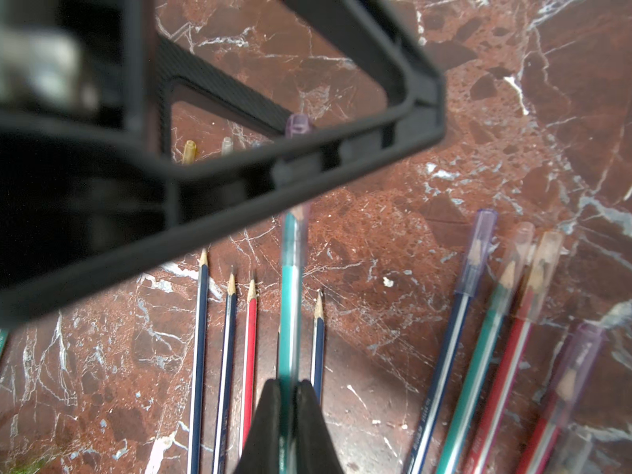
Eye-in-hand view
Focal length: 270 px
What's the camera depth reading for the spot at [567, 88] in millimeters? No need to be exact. approx. 173 mm
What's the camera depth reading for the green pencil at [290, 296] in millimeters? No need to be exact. approx. 90 mm
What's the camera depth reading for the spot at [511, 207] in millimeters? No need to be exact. approx. 165 mm
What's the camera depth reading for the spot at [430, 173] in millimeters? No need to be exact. approx. 178 mm
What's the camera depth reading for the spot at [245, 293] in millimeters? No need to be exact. approx. 185 mm
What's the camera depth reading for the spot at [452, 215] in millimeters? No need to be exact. approx. 170 mm
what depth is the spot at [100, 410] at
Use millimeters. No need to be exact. approx. 189 mm
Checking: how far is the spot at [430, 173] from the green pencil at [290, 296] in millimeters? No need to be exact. approx. 131 mm
